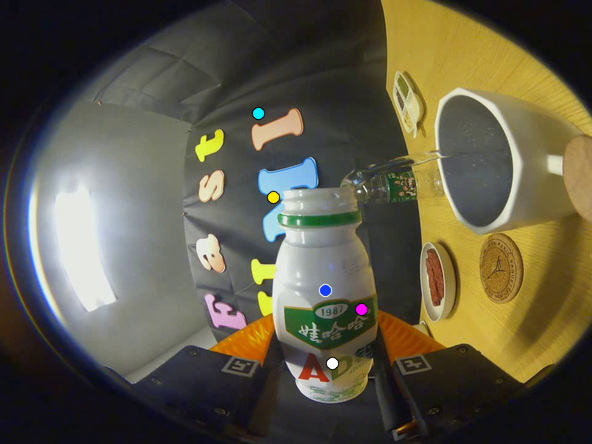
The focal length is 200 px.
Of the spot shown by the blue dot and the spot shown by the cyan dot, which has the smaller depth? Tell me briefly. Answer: Closer: the spot shown by the blue dot
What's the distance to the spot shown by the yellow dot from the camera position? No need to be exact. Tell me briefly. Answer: Estimated at 0.85 m.
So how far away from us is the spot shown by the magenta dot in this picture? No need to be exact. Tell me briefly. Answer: 0.08 m, roughly.
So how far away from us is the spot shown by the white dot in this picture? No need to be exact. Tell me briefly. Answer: The depth is 0.08 m.
